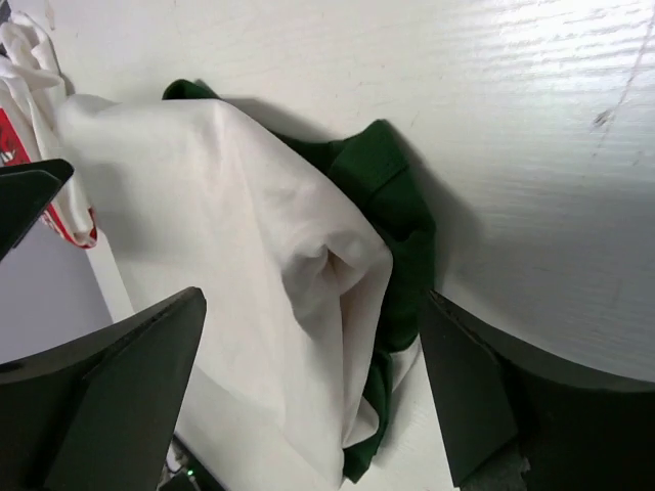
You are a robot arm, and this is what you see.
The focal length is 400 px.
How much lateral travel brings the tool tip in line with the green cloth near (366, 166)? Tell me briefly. Best guess: 2.2 cm right.
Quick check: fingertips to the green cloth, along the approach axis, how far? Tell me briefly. The green cloth: 5.4 cm.
